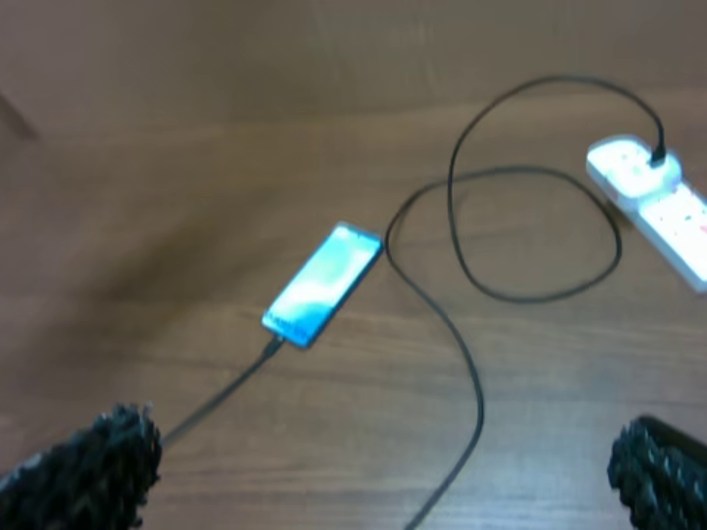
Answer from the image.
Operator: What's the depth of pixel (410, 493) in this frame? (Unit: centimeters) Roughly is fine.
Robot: 40cm
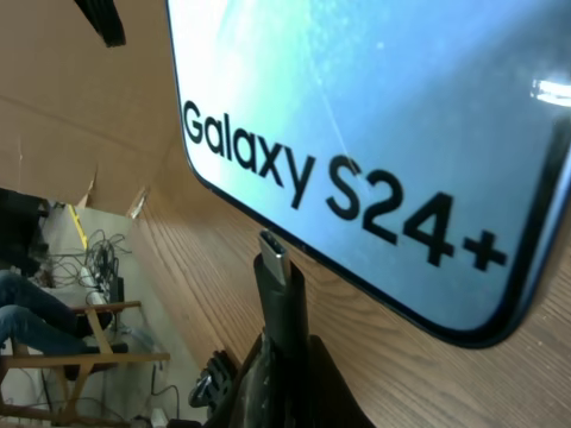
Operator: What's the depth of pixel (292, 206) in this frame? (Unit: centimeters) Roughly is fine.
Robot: 6cm
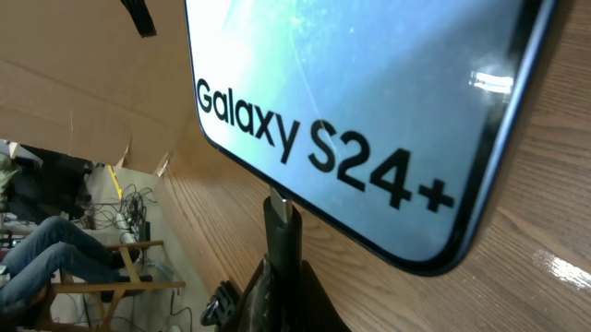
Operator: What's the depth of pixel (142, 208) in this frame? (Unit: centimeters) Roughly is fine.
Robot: 252cm
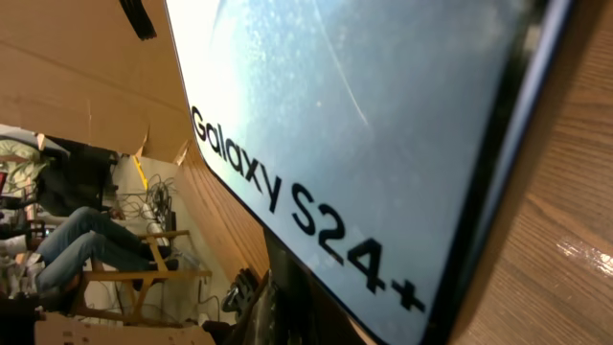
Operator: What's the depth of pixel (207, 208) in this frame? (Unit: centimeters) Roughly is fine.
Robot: 73cm
